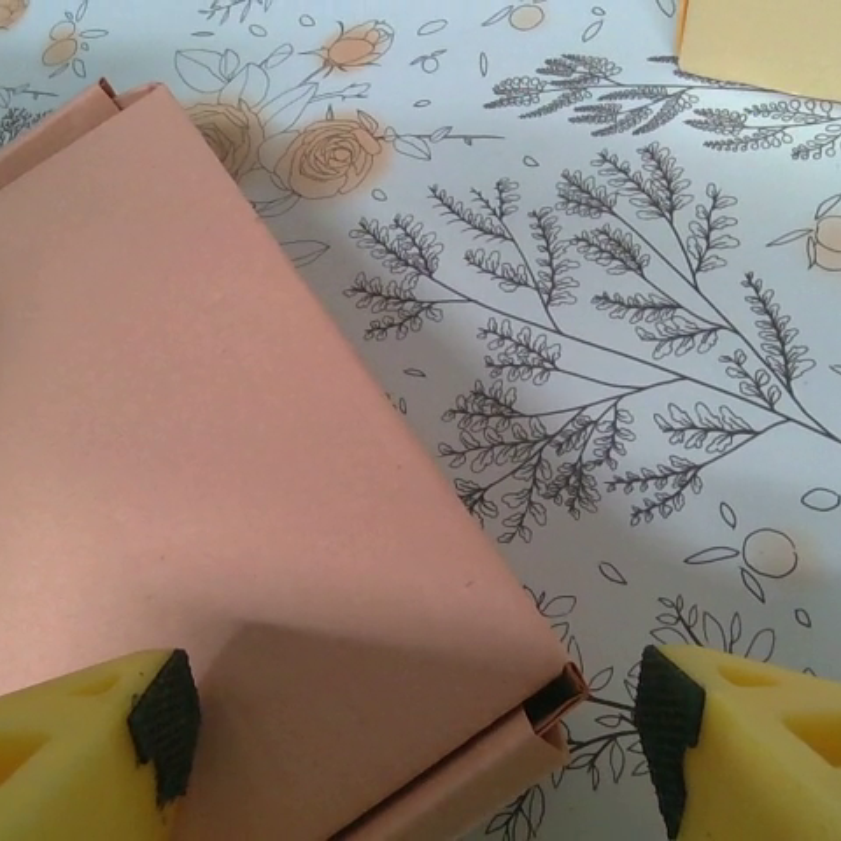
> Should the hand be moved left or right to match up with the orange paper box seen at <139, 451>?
left
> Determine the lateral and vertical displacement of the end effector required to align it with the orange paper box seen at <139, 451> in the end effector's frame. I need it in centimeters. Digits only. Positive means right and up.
(-4, 2)
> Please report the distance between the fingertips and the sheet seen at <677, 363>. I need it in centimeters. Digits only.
8
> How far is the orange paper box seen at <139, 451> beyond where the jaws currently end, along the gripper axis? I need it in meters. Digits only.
0.03
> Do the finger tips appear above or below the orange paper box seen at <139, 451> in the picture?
below
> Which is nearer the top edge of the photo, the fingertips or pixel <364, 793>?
the fingertips
